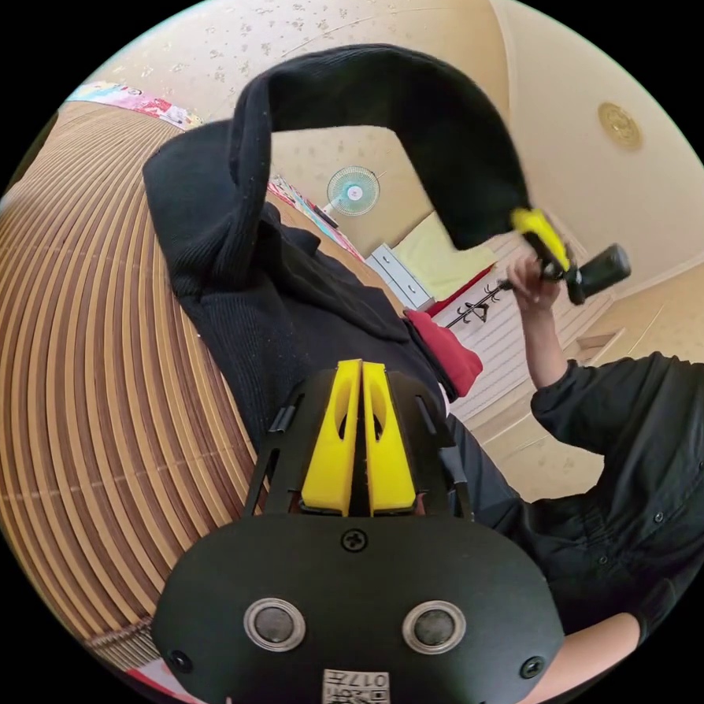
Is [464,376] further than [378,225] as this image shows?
No

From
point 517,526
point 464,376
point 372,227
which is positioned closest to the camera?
point 517,526

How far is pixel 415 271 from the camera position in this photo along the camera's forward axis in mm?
3062

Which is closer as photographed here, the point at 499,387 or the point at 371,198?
the point at 371,198

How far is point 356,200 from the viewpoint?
1.782 m

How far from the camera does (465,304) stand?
3.051m

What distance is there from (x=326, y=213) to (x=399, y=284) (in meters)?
1.509

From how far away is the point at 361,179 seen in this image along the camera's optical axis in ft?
5.403

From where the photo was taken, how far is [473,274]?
275.3 cm

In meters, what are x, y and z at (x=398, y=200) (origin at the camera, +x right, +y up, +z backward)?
(0.589, 2.026, -2.538)

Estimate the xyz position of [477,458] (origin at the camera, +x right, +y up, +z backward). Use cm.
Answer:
(37.0, -31.1, -54.1)

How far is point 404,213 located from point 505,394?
3121mm

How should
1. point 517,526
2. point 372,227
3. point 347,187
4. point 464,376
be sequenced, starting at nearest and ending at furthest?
point 517,526
point 464,376
point 347,187
point 372,227

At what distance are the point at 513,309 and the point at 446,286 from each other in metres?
1.157

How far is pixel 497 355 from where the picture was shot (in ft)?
9.678

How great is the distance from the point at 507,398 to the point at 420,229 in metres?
2.916

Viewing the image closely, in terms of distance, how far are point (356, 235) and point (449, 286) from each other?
146.0cm

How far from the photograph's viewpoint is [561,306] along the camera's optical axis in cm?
249.4

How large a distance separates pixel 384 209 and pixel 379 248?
653mm

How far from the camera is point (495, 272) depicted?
2.899 meters

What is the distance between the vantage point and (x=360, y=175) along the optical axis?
1.620 metres

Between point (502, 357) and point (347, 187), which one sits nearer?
point (347, 187)

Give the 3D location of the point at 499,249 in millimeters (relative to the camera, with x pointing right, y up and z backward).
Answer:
(2345, 1710, -2894)
